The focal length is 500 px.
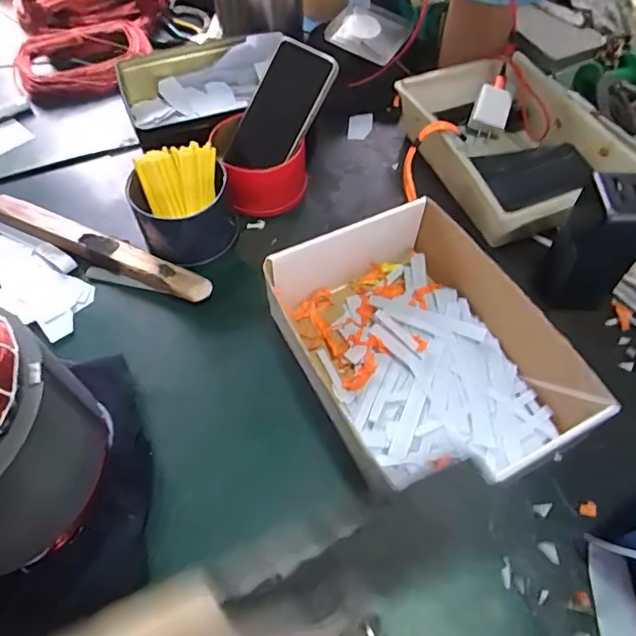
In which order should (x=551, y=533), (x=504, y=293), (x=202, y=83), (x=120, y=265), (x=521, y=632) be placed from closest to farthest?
(x=521, y=632) < (x=551, y=533) < (x=504, y=293) < (x=120, y=265) < (x=202, y=83)

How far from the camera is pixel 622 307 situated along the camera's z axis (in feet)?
1.596

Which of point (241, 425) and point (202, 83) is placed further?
point (202, 83)

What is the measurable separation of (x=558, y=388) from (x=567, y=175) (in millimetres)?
245

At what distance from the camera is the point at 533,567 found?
369 mm

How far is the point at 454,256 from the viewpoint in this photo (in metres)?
0.462

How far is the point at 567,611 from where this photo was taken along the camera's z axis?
0.354 metres

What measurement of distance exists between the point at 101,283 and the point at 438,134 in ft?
1.301

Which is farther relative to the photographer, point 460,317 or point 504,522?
point 460,317

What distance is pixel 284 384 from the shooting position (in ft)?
1.498

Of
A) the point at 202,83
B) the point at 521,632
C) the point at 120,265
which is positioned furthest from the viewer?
the point at 202,83

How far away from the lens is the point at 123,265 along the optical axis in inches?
19.75

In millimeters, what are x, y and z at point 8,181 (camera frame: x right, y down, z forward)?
(-367, -161, 590)

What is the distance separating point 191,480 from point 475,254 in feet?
1.027

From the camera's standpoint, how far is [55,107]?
0.676 meters

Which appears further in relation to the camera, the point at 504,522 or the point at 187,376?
the point at 187,376

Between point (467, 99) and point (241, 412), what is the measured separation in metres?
0.479

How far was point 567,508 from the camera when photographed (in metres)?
0.391

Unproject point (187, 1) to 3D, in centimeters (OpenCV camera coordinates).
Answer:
(-20.6, -50.1, 78.6)

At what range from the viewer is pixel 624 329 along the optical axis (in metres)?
0.481

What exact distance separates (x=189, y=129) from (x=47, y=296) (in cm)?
23.0

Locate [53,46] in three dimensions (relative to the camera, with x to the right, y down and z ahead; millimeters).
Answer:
(-380, -389, 714)

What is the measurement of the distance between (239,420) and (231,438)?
0.057ft
